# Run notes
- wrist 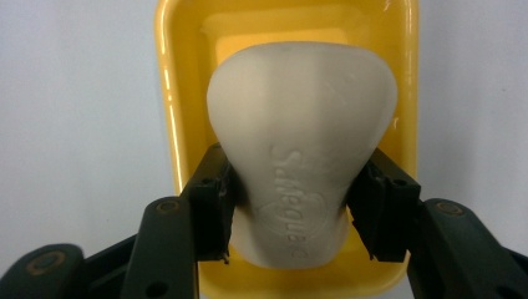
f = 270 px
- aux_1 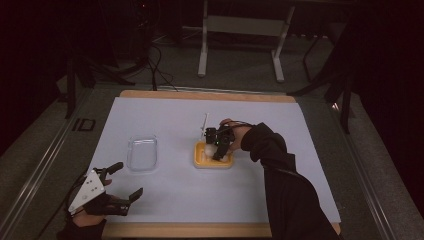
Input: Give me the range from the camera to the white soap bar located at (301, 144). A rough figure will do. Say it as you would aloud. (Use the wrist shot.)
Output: Sixty millimetres.
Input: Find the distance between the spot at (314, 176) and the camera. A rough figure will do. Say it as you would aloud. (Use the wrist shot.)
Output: Sixty-six millimetres.
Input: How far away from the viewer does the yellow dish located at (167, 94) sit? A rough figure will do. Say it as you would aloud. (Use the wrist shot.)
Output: One hundred two millimetres.
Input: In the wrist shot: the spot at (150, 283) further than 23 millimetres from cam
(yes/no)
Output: Yes.
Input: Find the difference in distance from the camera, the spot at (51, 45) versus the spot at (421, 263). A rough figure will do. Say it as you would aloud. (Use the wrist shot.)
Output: Sixty-six millimetres.
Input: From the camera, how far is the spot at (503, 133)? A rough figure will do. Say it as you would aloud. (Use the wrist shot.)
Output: One hundred thirty-eight millimetres.
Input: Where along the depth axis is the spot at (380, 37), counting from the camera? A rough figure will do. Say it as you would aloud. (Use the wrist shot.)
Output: One hundred three millimetres.
